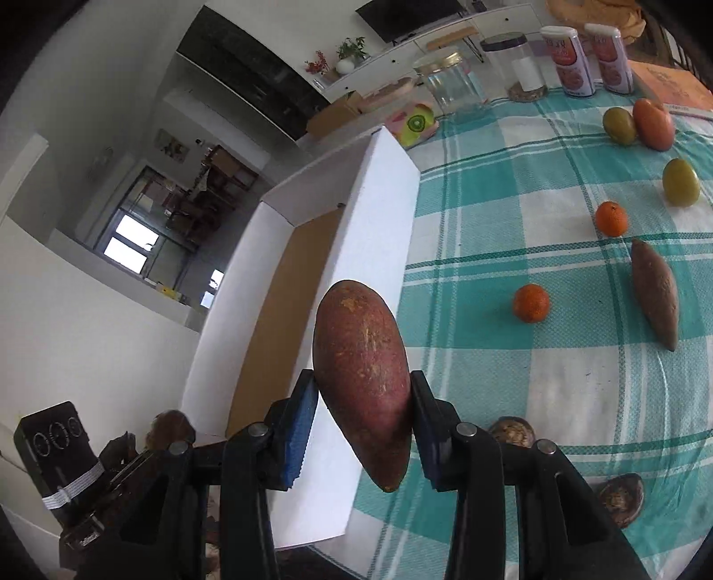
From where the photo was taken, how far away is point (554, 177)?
0.22m

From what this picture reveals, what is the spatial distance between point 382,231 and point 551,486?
26.7 cm

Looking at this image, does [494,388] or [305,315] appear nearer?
[494,388]

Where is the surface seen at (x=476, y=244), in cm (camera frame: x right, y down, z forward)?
(11.8, -6.4, 25.9)

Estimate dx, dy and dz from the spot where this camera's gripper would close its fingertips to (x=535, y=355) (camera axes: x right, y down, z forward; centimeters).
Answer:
(13.5, 0.1, 5.2)

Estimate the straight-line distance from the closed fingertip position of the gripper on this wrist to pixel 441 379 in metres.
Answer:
0.12

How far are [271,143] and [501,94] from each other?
4332 millimetres

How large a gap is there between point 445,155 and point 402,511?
1.450ft

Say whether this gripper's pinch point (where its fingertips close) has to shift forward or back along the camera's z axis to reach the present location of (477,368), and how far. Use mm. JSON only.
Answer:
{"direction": "forward", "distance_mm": 80}

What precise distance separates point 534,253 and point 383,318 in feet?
0.61

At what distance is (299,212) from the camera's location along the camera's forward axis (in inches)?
19.49

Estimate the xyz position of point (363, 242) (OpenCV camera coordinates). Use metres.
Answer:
(0.002, -0.062, 0.258)

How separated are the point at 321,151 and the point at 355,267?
2.56m

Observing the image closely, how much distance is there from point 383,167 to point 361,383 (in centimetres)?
27.4

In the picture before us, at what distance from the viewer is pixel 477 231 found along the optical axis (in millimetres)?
264

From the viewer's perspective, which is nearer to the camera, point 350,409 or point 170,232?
point 350,409

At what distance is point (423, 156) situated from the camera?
382mm

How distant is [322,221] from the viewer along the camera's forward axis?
0.47m

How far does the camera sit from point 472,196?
0.29 m

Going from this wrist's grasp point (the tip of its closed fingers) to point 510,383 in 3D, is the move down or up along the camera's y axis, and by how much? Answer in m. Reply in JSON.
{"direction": "down", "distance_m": 0.023}

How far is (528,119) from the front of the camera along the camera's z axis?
0.27 m

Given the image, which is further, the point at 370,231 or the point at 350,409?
the point at 370,231

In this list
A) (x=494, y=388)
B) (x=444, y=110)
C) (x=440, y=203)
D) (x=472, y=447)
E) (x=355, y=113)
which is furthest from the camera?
(x=355, y=113)

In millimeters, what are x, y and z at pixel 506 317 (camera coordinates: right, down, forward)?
(124, 9, 210)

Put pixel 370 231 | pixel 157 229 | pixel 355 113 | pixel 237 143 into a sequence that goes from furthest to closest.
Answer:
pixel 157 229 → pixel 237 143 → pixel 355 113 → pixel 370 231

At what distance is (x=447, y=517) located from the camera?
0.537 feet

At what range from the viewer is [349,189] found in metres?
0.41
